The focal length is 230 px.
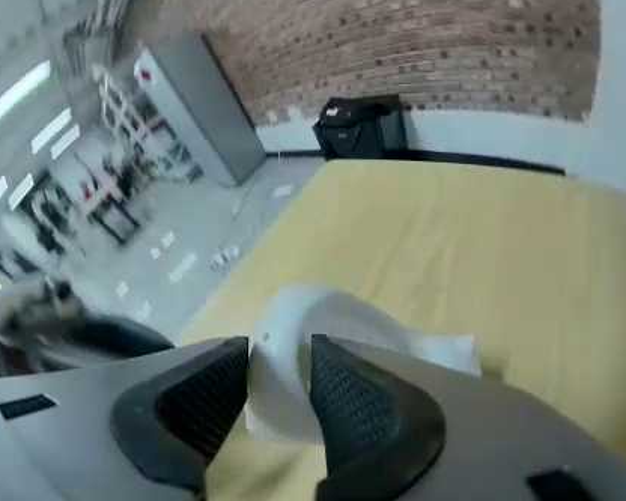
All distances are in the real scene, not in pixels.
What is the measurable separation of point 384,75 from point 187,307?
2.098m

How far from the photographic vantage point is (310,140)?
196.9 cm

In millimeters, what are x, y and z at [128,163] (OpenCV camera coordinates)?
(-3346, -1565, 3187)

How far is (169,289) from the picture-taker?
5.707 ft

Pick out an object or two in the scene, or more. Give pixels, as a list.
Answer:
- table [519, 262]

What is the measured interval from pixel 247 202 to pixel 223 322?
191.5cm

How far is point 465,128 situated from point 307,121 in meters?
1.222

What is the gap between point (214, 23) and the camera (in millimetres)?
1304

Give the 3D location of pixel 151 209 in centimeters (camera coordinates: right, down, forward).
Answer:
(-240.5, -57.8, 286.9)

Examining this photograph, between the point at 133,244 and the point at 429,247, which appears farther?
the point at 133,244

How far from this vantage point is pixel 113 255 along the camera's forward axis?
2532 millimetres

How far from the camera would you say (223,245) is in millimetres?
1823

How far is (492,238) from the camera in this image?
9.20 inches

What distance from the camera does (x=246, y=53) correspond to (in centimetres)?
147.0

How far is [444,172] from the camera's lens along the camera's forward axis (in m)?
0.321

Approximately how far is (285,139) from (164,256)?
1.733 m

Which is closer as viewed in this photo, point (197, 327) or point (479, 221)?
point (479, 221)

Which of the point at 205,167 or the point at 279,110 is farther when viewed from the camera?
the point at 205,167
